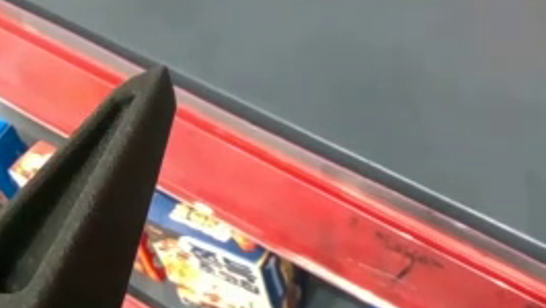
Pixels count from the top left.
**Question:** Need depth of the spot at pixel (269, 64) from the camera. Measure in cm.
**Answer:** 28.4 centimeters.

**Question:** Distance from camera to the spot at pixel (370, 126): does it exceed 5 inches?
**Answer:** Yes.

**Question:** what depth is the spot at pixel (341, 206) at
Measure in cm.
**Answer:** 26.0 centimeters.

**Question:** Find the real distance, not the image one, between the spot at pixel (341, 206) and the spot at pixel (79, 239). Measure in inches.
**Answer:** 7.0 inches.

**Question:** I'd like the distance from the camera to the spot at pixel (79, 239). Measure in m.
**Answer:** 0.090 meters.

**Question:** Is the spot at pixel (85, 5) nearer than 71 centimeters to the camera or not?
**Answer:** Yes.

